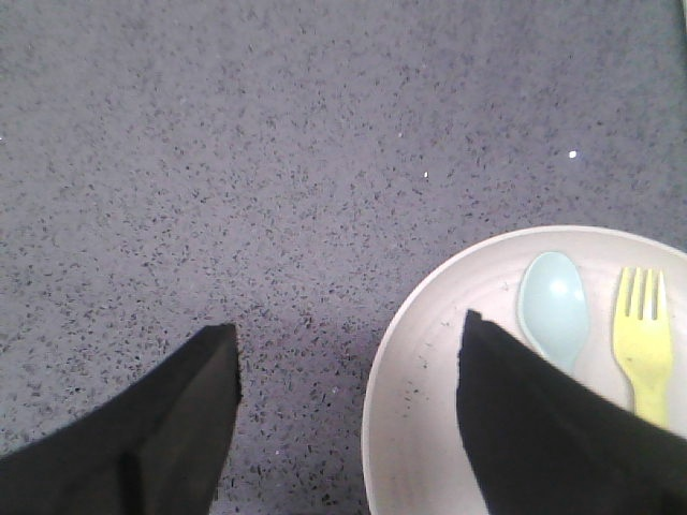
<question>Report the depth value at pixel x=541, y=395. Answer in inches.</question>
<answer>The camera is 3.3 inches from pixel x=541, y=395.</answer>
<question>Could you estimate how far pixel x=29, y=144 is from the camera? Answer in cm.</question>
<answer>32.6 centimeters or so.</answer>
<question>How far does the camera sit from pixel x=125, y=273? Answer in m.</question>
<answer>Pixel x=125, y=273 sits about 0.285 meters away.</answer>
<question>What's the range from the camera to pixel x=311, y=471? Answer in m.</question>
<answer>Depth: 0.239 meters.</answer>
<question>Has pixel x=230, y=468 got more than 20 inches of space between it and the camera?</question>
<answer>No.</answer>
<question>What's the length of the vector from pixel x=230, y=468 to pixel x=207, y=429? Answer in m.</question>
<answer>approx 0.166 meters</answer>
